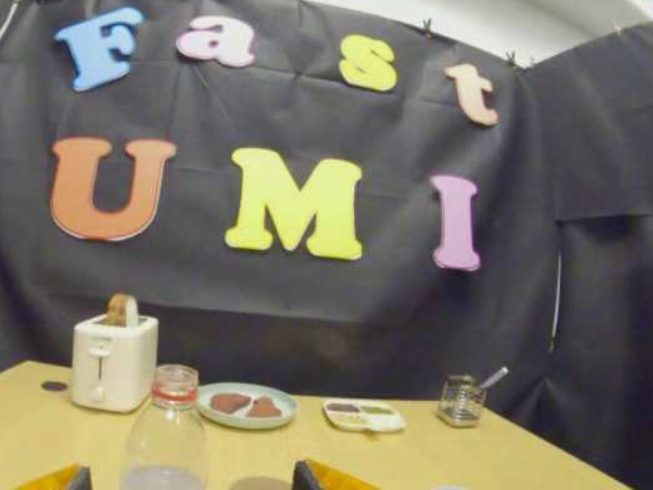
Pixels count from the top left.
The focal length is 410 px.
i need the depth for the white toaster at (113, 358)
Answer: Approx. 58.8 centimetres.
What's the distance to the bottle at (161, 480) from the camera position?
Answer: Approx. 19.0 centimetres.
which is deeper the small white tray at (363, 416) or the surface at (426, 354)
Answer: The surface at (426, 354).
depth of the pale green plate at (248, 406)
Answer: Approx. 72.9 centimetres.
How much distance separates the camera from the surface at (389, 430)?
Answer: Approx. 70.9 centimetres.
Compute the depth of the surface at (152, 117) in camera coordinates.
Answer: Approx. 97.4 centimetres.
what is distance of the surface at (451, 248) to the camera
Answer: Approx. 113.1 centimetres.
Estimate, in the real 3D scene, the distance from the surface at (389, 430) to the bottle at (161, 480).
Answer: Approx. 61.6 centimetres.
